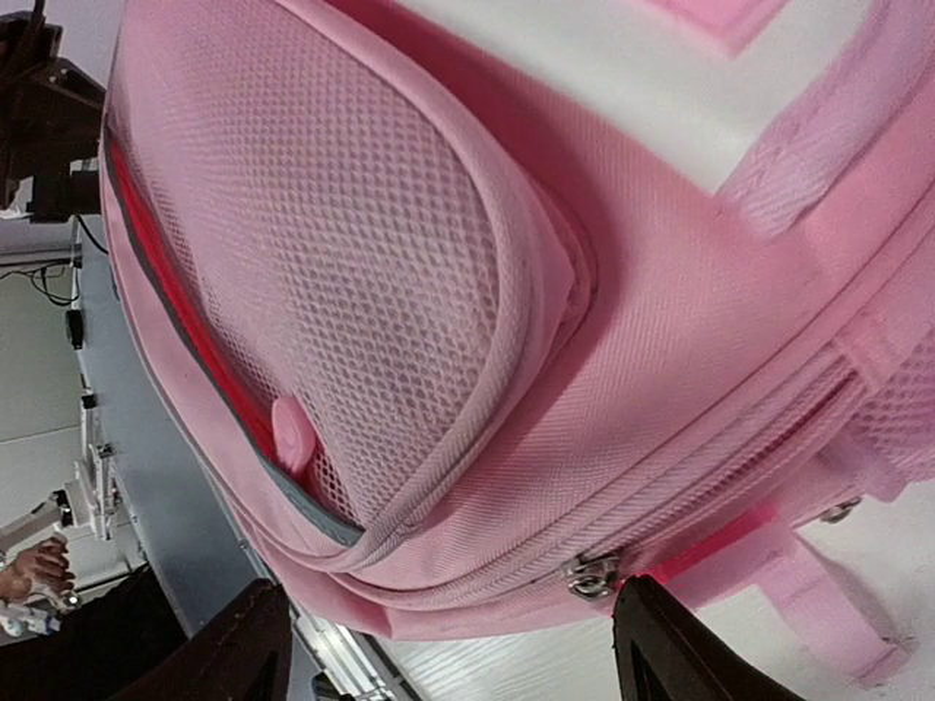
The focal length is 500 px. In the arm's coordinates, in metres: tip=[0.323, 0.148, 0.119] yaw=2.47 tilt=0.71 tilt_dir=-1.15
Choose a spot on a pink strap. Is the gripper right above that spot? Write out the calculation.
Pink strap: pixel (807, 599)
Where the gripper would land: (648, 440)
Error right in the picture ~ 0.079 m
Error up in the picture ~ -0.060 m
Picture right, in the arm's axes = (cos(yaw), sin(yaw)) = (cos(2.47), sin(2.47)) = (-0.783, 0.622)
Picture up, in the arm's axes = (-sin(yaw), cos(yaw)) = (-0.622, -0.783)
Move = error right * picture right + error up * picture up = 0.079 * (-0.783, 0.622) + (-0.060) * (-0.622, -0.783) = (-0.025, 0.096) m
New position = tip + move = (0.323, 0.148) + (-0.025, 0.096) = (0.298, 0.244) m
Distance to move = sqrt((-0.025)**2 + 0.096**2) = 0.099 m
Lined up (within 0.02 m)? 0.099 >= 0.02, so no
